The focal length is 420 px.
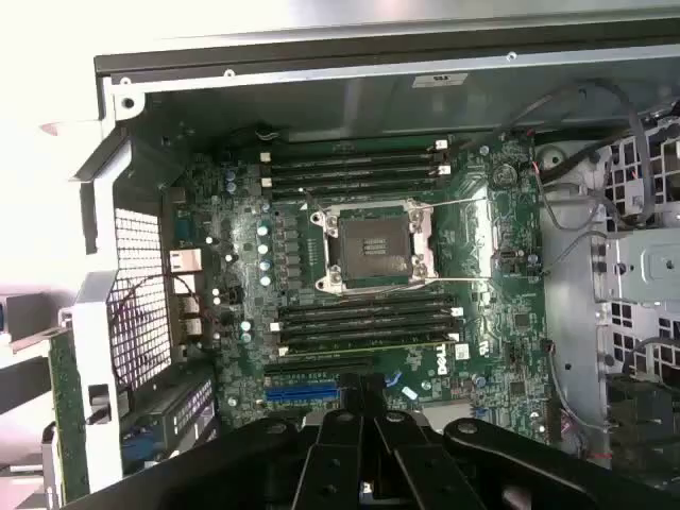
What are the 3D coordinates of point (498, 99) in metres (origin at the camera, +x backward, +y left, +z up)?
(-0.284, -0.109, 0.110)

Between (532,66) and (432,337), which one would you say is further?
(432,337)

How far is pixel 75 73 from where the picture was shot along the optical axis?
201 millimetres

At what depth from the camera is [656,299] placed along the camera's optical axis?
28.2cm

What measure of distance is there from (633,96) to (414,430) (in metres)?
0.319

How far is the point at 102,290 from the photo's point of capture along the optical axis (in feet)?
0.686

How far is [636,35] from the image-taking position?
0.208m

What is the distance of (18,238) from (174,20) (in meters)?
0.287

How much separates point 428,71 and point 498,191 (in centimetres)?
18.3

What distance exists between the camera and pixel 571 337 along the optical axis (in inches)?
15.02

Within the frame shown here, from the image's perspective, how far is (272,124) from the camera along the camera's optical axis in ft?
1.035

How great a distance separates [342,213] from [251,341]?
0.134 meters

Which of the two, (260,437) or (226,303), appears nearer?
(260,437)

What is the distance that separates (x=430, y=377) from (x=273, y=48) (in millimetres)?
282

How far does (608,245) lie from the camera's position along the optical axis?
288mm

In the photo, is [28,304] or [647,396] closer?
[647,396]

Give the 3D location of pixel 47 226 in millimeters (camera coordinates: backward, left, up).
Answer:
(-371, 262, 30)

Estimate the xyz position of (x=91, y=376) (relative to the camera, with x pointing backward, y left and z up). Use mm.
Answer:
(-204, 122, -57)

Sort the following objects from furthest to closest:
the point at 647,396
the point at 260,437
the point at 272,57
1. the point at 647,396
2. the point at 272,57
3. the point at 260,437

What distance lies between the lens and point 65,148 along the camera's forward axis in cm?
20.6

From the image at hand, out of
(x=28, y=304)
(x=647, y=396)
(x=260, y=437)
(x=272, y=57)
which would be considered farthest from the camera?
(x=28, y=304)

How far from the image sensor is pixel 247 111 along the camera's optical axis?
27.5 centimetres

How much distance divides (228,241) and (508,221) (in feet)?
0.789
